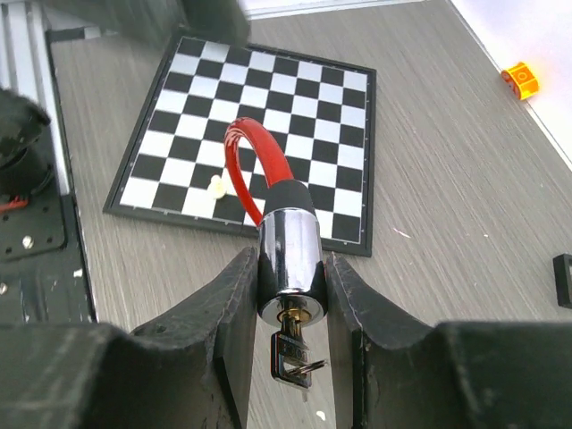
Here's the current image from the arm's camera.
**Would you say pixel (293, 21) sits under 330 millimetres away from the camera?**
No

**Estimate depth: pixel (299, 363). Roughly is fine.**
123 millimetres or so.

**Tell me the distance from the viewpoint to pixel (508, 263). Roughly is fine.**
It's 505 millimetres away.

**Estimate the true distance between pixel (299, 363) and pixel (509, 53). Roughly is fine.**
Looks like 758 millimetres.

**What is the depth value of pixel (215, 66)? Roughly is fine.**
Its depth is about 561 millimetres.

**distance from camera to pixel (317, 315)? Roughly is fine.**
Close to 131 millimetres.

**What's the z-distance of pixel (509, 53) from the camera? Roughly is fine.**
673 millimetres, roughly.

